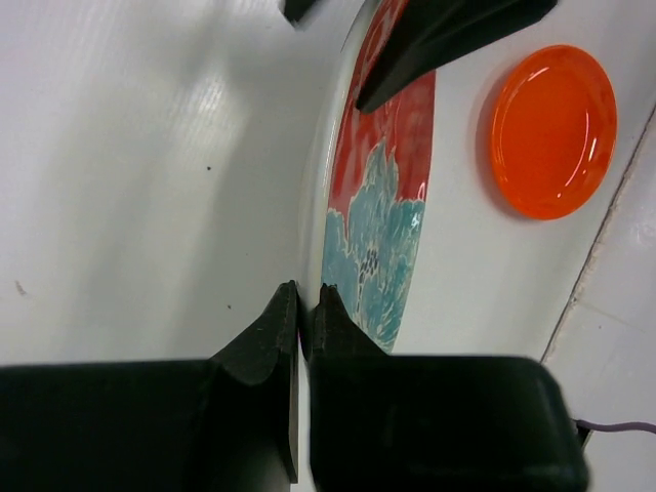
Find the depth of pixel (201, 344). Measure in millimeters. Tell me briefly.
Seen from the camera, pixel (201, 344) lies at a depth of 295mm.
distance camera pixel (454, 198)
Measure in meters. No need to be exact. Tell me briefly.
The camera sees pixel (454, 198) at a depth of 0.35m.
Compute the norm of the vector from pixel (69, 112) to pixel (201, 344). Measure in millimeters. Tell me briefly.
The Euclidean distance from pixel (69, 112) to pixel (201, 344) measures 175mm.
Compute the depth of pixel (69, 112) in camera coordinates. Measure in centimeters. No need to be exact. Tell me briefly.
The distance between the lens and pixel (69, 112) is 24cm.
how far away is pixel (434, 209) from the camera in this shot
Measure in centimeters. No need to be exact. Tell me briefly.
Pixel (434, 209) sits 34cm from the camera.
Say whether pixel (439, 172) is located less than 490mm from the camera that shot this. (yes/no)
Yes.
